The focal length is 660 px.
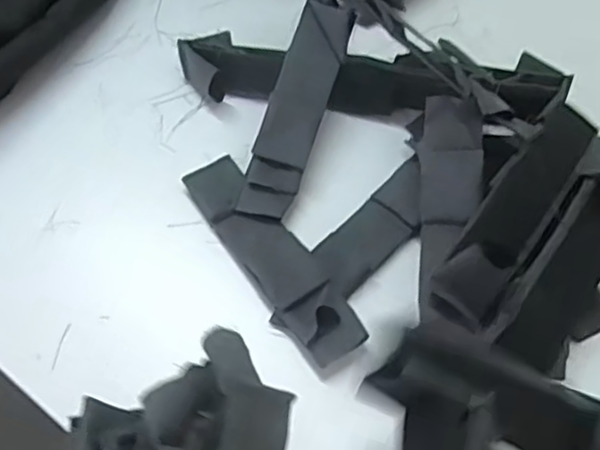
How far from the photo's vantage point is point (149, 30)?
66.3 cm

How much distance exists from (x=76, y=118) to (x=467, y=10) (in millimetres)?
410

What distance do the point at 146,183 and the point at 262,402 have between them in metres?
0.30

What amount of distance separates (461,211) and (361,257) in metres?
0.08

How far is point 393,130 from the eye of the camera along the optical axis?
1.901ft

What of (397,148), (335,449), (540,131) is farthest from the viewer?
(397,148)

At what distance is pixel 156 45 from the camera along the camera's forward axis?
653mm

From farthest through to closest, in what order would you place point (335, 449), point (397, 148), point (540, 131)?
point (397, 148), point (540, 131), point (335, 449)

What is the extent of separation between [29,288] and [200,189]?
0.15 metres

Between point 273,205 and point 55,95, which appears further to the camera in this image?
point 55,95

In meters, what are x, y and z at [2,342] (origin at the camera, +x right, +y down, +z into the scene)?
(-0.220, 0.087, 0.486)

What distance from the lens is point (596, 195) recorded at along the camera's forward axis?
478 mm

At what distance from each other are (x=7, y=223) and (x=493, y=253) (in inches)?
15.16

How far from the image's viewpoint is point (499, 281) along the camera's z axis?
0.46 m

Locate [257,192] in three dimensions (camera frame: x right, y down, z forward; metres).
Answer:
(-0.034, -0.026, 0.533)

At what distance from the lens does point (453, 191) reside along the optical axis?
50.3cm

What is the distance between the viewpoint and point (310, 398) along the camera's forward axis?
0.46 m

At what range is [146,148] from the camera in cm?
57.8

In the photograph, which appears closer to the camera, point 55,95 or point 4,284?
point 4,284

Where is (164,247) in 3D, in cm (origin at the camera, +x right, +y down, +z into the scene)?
(-10.7, 1.8, 52.2)

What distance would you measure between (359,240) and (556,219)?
14.7 cm

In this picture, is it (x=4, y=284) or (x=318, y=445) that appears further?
(x=4, y=284)

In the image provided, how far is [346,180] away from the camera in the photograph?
55.2cm
